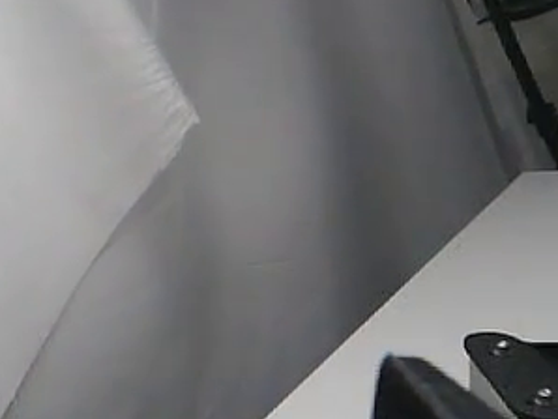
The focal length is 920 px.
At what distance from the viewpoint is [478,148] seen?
1.056 m

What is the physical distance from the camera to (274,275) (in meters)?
0.943

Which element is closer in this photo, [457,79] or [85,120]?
[85,120]

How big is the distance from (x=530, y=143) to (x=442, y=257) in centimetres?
30.5

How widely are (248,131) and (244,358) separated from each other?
0.754ft

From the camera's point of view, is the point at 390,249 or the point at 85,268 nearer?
the point at 85,268

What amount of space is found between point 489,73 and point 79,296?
52.5cm

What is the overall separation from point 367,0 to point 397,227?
24.2 centimetres

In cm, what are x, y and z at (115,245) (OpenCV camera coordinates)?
(-15.1, 3.4, 83.9)

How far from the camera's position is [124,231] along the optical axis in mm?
843

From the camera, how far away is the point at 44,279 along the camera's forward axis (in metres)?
0.802

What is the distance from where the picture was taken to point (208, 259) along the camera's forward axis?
35.38 inches

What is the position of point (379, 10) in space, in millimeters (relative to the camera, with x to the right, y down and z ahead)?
(100, -203, 963)

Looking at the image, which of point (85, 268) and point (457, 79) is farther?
point (457, 79)

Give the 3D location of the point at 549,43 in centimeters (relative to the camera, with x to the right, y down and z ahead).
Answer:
(88.0, -54.5, 319.0)

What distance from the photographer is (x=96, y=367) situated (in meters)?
0.843

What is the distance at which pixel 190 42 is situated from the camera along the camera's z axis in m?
0.857

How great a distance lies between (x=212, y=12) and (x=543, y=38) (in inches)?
102.86

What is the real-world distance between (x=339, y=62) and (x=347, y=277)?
8.90 inches

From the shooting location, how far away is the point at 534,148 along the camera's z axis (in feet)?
3.638

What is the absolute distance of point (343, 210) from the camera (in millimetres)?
979
